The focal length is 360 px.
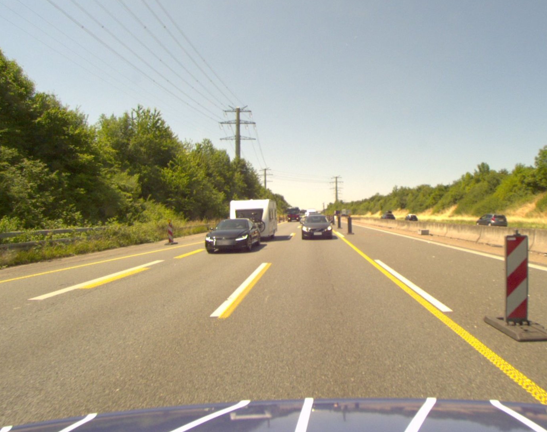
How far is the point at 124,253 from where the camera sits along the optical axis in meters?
18.2

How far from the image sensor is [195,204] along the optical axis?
44.2m

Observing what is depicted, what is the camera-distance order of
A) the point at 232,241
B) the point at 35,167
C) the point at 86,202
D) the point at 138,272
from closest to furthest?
the point at 138,272 < the point at 232,241 < the point at 35,167 < the point at 86,202

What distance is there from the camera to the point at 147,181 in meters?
39.2

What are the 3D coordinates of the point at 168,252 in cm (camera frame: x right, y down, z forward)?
(-488, 174, 1780)

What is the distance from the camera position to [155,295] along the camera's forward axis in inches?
318

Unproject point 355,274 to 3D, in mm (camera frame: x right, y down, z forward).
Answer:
(2217, 1549, 9393)

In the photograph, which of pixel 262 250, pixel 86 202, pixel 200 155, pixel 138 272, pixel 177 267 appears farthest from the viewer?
pixel 200 155

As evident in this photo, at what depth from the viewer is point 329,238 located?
2199cm

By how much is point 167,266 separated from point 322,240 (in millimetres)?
10682

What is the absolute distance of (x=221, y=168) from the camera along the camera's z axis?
239 feet

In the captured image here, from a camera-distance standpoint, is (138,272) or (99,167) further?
(99,167)

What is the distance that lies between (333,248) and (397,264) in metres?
5.56

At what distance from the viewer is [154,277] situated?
413 inches

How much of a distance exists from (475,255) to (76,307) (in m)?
11.5

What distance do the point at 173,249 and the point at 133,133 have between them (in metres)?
27.3

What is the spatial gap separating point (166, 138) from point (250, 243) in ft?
115

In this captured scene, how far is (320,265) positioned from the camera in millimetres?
11180

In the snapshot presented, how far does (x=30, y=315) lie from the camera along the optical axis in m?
6.90

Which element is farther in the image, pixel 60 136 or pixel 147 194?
pixel 147 194

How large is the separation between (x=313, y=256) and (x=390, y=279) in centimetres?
514

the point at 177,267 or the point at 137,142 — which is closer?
the point at 177,267

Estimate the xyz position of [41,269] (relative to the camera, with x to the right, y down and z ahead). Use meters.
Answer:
(-8.10, 1.88, 13.75)
